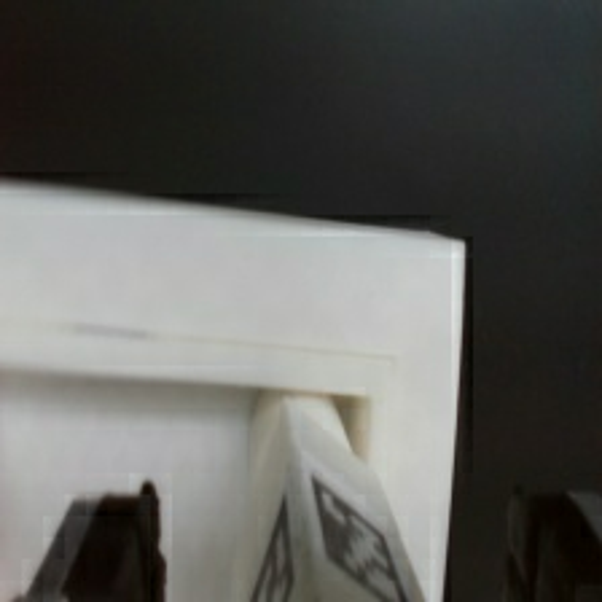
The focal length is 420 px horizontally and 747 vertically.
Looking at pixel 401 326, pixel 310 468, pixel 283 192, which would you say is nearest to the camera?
pixel 310 468

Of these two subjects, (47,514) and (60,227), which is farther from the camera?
(47,514)

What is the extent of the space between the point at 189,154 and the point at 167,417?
0.050m

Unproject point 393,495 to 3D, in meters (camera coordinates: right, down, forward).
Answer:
(0.026, 0.034, 0.127)

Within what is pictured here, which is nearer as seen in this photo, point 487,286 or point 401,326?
point 401,326

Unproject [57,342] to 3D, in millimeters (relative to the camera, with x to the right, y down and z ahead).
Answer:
(-65, 7, 112)

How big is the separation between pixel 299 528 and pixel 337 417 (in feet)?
0.159

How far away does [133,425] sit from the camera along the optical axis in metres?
0.142

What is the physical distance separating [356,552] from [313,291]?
0.158 ft

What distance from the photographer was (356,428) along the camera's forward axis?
0.414 feet

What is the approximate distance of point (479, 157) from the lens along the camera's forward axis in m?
0.152

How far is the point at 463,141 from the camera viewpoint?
151 mm

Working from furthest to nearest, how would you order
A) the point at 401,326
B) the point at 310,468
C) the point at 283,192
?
the point at 283,192, the point at 401,326, the point at 310,468

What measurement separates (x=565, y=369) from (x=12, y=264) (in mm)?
184

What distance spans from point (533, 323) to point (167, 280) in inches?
5.15

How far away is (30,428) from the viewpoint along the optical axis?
138mm

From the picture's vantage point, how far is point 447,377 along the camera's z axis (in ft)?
0.413

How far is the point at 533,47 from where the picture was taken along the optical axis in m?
0.151

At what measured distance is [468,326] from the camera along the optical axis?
0.157 m

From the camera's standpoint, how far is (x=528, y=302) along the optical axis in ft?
0.521

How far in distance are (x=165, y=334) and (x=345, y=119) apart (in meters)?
0.072

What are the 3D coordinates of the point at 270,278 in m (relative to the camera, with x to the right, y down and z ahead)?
(-0.010, -0.003, 0.118)
